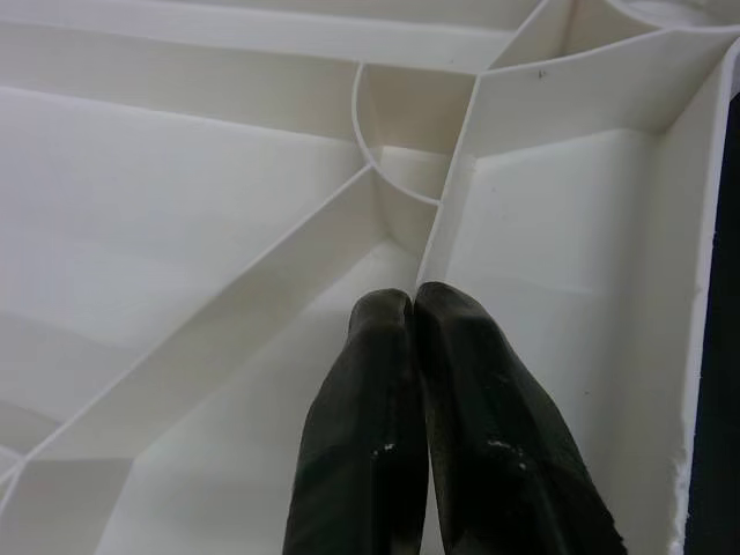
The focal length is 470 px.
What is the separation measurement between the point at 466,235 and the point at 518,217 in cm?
1.6

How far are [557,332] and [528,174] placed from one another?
0.159ft

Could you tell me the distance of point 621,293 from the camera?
120 millimetres

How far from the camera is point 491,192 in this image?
0.450 feet

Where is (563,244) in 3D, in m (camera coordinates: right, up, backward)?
(0.052, 0.009, -0.129)

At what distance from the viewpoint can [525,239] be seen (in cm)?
13.1

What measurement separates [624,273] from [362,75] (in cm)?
9.2

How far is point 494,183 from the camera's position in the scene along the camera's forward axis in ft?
0.454

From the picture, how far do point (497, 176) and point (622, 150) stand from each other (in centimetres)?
3.7

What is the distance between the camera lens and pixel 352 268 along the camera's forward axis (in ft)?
0.453

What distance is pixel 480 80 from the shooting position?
0.120 metres

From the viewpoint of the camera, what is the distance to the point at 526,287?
0.125 meters

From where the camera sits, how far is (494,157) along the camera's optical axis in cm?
14.1

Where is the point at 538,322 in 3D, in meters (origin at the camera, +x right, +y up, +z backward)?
(0.042, -0.012, -0.121)

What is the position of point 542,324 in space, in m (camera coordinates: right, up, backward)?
(0.044, -0.012, -0.121)

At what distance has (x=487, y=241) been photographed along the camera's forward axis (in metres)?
0.131

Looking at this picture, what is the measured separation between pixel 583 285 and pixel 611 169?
0.123 ft

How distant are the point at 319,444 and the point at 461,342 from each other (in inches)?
0.98
